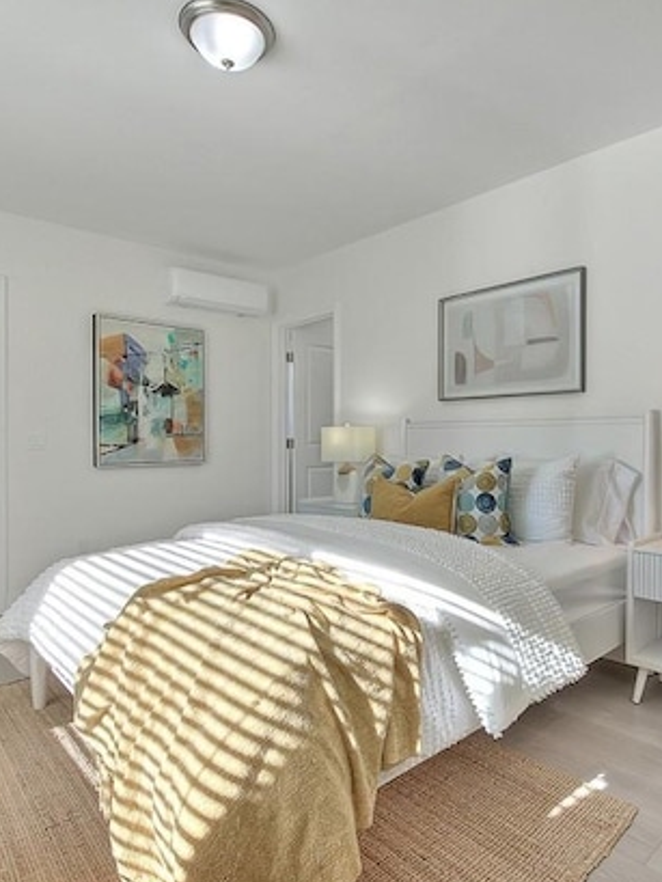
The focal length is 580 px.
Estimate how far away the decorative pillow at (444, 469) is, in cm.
300.4
